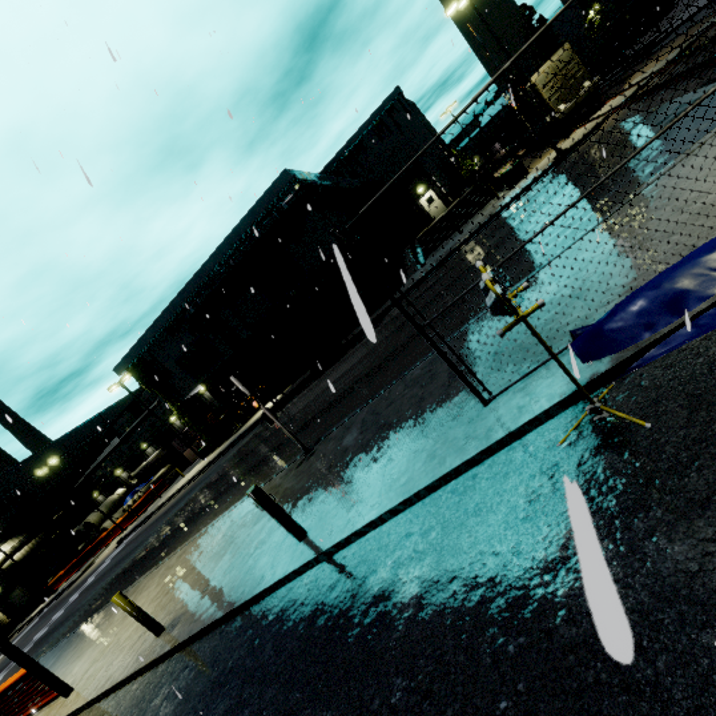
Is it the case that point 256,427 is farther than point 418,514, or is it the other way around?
point 256,427

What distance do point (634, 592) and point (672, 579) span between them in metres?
0.24

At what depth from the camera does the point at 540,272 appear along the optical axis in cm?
873

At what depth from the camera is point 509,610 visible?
3174 mm

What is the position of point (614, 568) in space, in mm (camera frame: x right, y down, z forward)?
(1760, 1448, 2808)

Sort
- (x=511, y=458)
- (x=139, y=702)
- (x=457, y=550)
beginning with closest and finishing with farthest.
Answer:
(x=457, y=550)
(x=511, y=458)
(x=139, y=702)

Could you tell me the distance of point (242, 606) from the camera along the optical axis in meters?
6.76

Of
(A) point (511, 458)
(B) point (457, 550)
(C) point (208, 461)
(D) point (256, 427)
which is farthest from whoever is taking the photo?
(C) point (208, 461)

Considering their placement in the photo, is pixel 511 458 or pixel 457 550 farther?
pixel 511 458

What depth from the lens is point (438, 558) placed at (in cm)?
427

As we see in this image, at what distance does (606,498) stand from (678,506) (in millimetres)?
548

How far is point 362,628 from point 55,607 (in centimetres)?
4398

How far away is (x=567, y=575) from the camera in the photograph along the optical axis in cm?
303

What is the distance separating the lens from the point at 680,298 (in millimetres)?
4219

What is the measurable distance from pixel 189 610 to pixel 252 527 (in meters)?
1.94

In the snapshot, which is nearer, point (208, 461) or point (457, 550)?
point (457, 550)

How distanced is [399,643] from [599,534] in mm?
2008

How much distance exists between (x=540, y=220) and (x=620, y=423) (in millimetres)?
12129

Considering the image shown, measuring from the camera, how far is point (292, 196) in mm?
27909

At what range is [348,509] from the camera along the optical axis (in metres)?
6.55

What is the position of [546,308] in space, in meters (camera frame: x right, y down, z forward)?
(3.15, -0.82, 6.98)

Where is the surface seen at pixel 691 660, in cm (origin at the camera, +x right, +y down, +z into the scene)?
(175, 159, 211)

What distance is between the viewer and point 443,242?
108 feet
